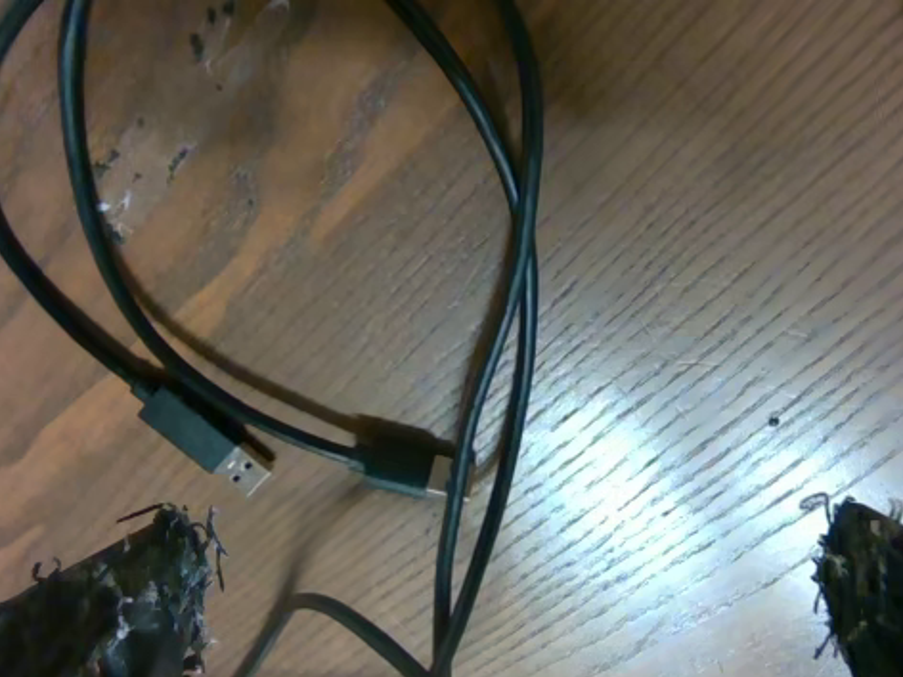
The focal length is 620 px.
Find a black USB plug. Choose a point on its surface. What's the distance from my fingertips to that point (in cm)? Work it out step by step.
Where the fingertips would meet: pixel (498, 569), depth ≈ 9.5 cm
Black USB plug: pixel (219, 448), depth ≈ 17.7 cm
Ahead = object depth − fingertip depth = 17.7 − 9.5 = 8.2 cm
Right of the fingertips ≈ -8.0 cm
Down from the fingertips ≈ -0.4 cm
Total distance = √(ahead² + right² + down²) = √(8.2² + (-8.0)² + (-0.4)²) = 11.5 cm
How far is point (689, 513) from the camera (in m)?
0.179
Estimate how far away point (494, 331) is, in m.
0.161
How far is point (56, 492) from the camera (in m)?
0.195
